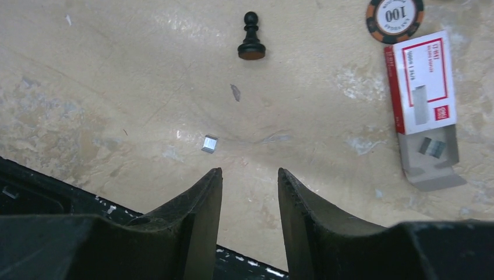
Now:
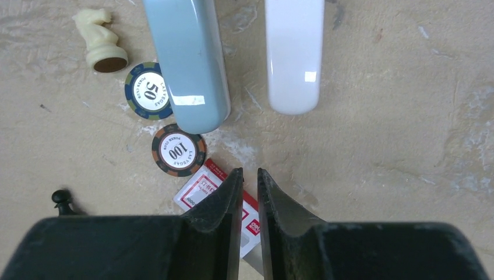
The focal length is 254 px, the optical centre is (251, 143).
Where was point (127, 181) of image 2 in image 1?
[324, 30]
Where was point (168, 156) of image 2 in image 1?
[383, 16]
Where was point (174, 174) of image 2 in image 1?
[379, 38]
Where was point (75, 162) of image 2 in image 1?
out of view
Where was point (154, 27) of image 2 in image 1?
out of view
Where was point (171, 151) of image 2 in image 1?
[388, 12]
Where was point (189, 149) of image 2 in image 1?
[407, 16]
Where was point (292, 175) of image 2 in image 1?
[483, 78]
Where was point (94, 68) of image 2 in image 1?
out of view
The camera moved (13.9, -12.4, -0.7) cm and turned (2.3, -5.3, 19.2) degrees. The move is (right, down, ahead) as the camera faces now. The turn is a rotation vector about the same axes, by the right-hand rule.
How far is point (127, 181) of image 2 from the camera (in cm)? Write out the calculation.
Same point in image 1: (324, 30)
Lens distortion: small
Corrected for the turn = (324, 30) rotated by (-2.3, 5.3, -19.2) degrees = (308, 18)
Parallax in x = 308 − 127 = 181 px
Pixels from centre = 308 − 251 = 57 px
Depth = (focal length × move right − pixels from centre × move ahead) / parallax = (254 × 13.9 − 57 × (-0.7)) / 181 = (3530.6 − (-39.9)) / 181 = 3570.5 / 181 = 19.7 cm
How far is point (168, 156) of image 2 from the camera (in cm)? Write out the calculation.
Same point in image 1: (383, 16)
Lens distortion: small
Corrected for the turn = (383, 16) rotated by (-2.3, 5.3, -19.2) degrees = (361, -18)
Parallax in x = 361 − 168 = 193 px
Pixels from centre = 361 − 251 = 110 px
Depth = (focal length × move right − pixels from centre × move ahead) / parallax = (254 × 13.9 − 110 × (-0.7)) / 193 = (3530.6 − (-77)) / 193 = 3607.6 / 193 = 18.7 cm
